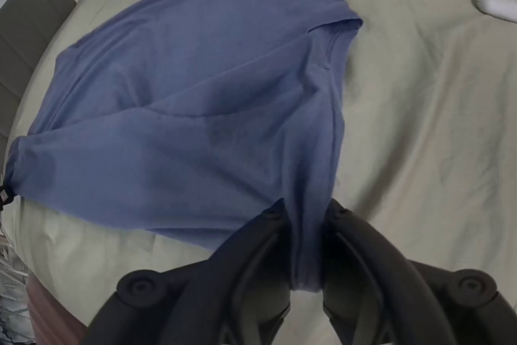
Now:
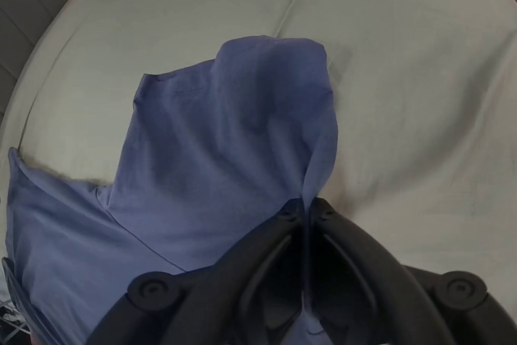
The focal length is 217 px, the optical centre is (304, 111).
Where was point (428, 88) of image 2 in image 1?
out of view
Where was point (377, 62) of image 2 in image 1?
out of view
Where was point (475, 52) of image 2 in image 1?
out of view
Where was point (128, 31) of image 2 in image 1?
out of view
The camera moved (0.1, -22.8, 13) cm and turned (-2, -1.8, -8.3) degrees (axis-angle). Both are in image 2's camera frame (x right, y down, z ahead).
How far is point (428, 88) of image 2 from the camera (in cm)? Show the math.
Match in image 1: out of view, so can't triangulate
Depth ≈ 14.7 cm
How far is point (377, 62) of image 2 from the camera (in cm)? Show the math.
Match in image 1: out of view, so can't triangulate
Depth ≈ 15.9 cm
